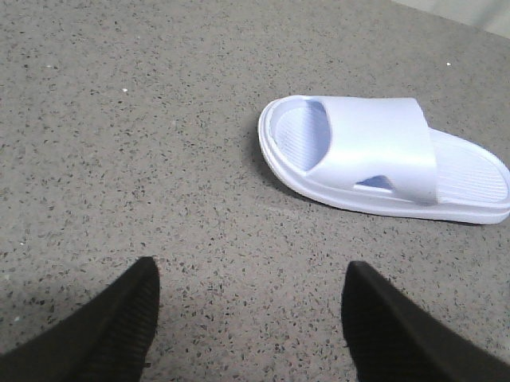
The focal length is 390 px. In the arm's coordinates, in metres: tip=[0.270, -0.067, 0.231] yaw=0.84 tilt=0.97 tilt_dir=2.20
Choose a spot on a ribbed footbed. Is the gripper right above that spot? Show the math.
Ribbed footbed: pixel (470, 177)
Where the gripper would land: (179, 352)
Error right in the picture: about 0.224 m
Error up in the picture: about 0.149 m
Picture right, in the arm's axes = (cos(yaw), sin(yaw)) = (cos(0.84), sin(0.84)) = (0.667, 0.745)
Picture up, in the arm's axes = (-sin(yaw), cos(yaw)) = (-0.745, 0.667)
Move = error right * picture right + error up * picture up = 0.224 * (0.667, 0.745) + 0.149 * (-0.745, 0.667) = (0.038, 0.266) m
New position = tip + move = (0.270, -0.067) + (0.038, 0.266) = (0.308, 0.199) m
Distance to move = sqrt(0.038^2 + 0.266^2) = 0.269 m
Lined up (within 0.02 m)? 0.269 >= 0.02, so no
